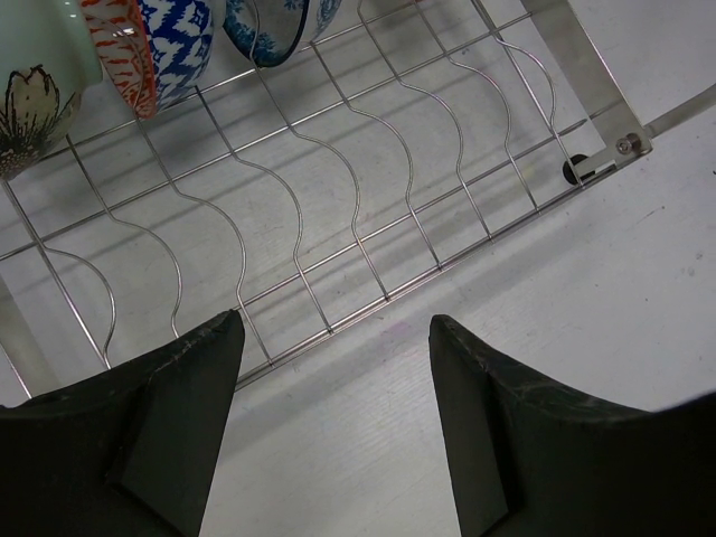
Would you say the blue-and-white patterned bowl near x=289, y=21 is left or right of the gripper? left
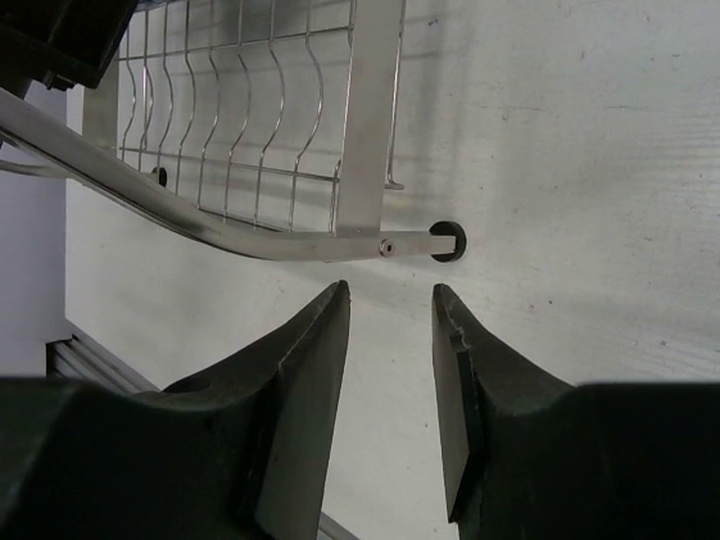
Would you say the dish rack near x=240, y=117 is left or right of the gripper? left
